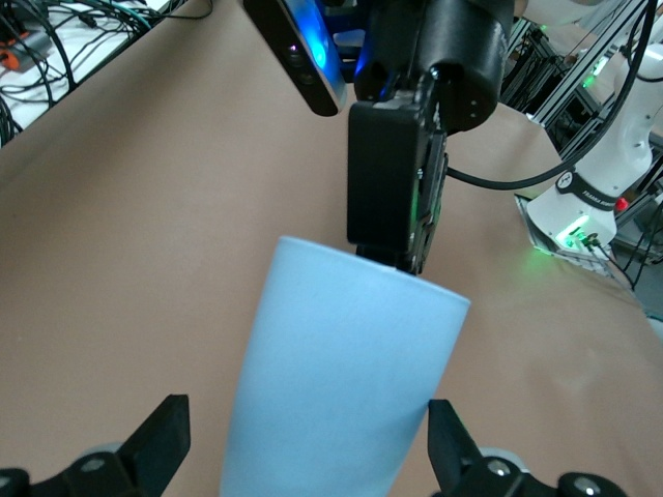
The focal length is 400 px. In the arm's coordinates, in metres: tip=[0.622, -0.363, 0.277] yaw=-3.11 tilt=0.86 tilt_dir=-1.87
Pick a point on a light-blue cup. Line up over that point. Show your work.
Light-blue cup: pixel (353, 335)
Where the gripper would land: (309, 404)
Gap right in the image ≈ 0.006 m
Gap up in the image ≈ 0.014 m
Image right, in the arm's axes = (cos(yaw), sin(yaw)) = (cos(-3.11), sin(-3.11)) = (-1.000, -0.032)
Image up, in the arm's axes = (-sin(yaw), cos(yaw)) = (0.032, -1.000)
Move = gap right · image right + gap up · image up = 0.006 · (-1.000, -0.032) + 0.014 · (0.032, -1.000) = (-0.006, -0.014) m
New position = tip + move = (0.622, -0.363) + (-0.006, -0.014) = (0.616, -0.377) m
Distance to move = √((-0.006)² + (-0.014)²) = 0.015 m
Lined up before moving (within 0.02 m)? 0.015 < 0.02, so yes
